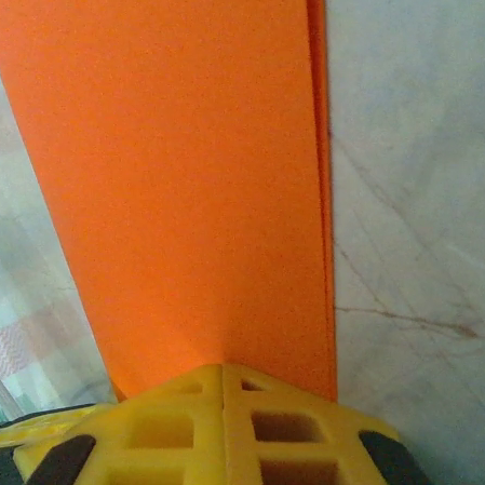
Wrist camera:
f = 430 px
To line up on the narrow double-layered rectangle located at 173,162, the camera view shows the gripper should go up.
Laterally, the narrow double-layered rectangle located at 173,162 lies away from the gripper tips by 0.9 centimeters to the left.
